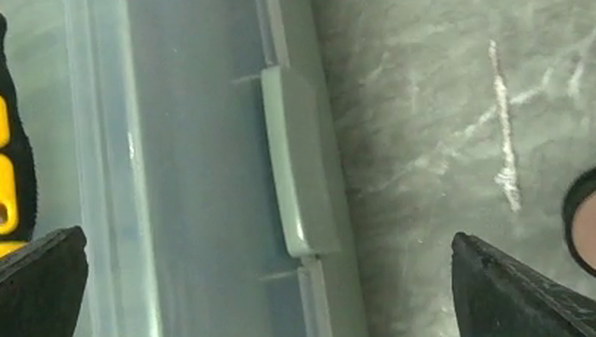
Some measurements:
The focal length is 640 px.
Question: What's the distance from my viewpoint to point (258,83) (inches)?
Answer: 12.2 in

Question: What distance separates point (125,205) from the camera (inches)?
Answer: 9.0 in

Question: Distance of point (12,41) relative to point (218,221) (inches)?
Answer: 4.4 in

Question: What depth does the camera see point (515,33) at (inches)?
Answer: 15.3 in

